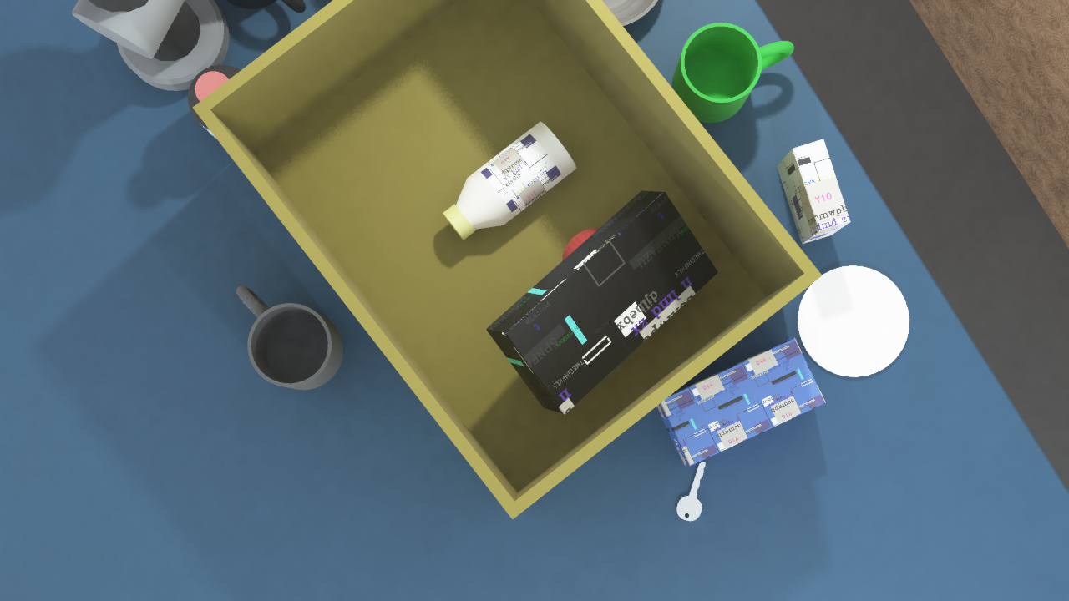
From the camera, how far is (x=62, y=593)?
1.51m

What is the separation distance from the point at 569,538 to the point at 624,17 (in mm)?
465

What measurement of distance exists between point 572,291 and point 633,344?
7.4 cm

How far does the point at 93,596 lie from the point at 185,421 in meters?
0.17

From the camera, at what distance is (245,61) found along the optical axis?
1550 millimetres

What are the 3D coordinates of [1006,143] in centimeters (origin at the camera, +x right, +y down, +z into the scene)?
(61.7, -20.6, 225.0)

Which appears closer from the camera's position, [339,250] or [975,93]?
[339,250]

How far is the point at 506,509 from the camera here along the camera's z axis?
1299 millimetres

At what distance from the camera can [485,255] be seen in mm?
1533

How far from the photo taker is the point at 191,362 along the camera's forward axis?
1528 millimetres

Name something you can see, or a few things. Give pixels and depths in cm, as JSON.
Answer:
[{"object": "coaster", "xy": [853, 321], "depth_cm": 152.7}]

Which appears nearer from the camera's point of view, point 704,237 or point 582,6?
point 582,6

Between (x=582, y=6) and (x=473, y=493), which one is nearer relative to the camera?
(x=582, y=6)

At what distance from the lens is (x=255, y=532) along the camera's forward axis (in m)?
1.52

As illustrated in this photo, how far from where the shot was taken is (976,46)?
215.4 centimetres

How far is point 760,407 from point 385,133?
41.3 centimetres

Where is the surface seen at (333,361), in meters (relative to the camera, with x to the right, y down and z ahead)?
(-0.172, 0.052, 1.474)

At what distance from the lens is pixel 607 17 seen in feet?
4.36
